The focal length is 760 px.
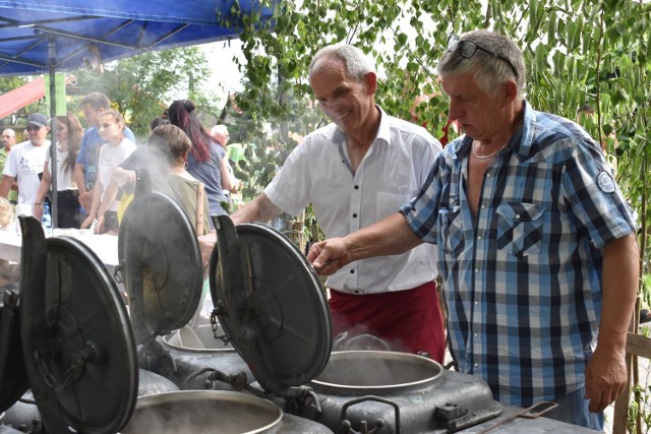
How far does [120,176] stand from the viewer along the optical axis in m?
4.69

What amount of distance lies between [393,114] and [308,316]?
2.94 m

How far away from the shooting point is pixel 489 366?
8.17ft

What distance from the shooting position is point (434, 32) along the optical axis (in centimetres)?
443

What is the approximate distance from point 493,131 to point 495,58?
0.78ft

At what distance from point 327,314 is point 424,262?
56.8 inches

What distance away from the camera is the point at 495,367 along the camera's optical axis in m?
2.48

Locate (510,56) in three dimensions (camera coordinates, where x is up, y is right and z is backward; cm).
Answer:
(52, 60, -247)

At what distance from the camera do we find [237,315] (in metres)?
2.09

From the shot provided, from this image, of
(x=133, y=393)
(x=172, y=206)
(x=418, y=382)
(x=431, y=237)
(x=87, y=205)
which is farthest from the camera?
(x=87, y=205)

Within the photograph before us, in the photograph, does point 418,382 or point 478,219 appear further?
point 478,219

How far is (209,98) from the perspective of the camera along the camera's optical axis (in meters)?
7.53

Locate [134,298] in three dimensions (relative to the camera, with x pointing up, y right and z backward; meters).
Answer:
(-0.27, -0.63, -2.53)

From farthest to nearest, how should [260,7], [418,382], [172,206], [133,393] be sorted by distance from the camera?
[260,7] → [172,206] → [418,382] → [133,393]

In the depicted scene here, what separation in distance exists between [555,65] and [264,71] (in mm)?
2324

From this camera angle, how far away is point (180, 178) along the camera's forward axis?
4539 millimetres

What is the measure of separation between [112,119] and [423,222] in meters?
3.41

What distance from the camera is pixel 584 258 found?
7.91 feet

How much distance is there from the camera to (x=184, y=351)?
2.49m

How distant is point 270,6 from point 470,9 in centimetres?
146

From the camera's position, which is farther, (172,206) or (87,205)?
(87,205)

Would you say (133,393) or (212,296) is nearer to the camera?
(133,393)

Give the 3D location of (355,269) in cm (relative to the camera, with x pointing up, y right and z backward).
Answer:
(-23, 13, -331)
